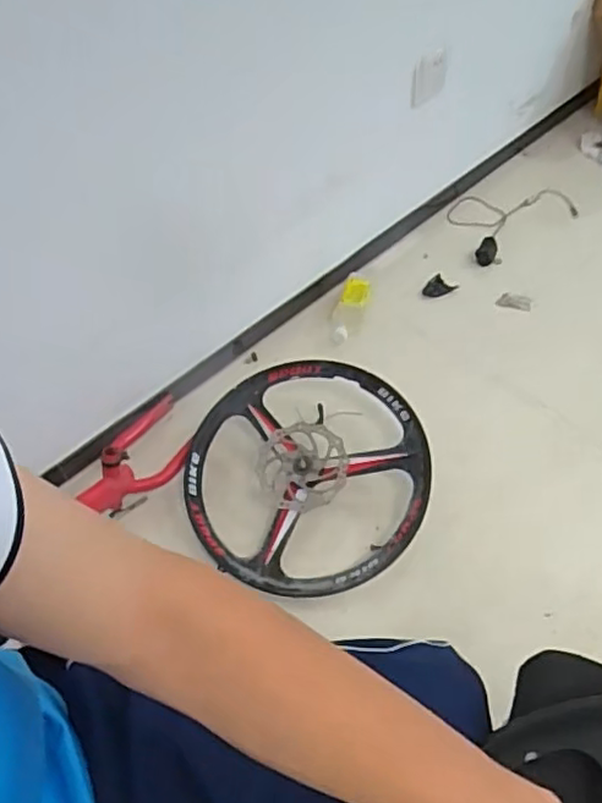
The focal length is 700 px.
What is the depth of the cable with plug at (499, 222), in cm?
161.5
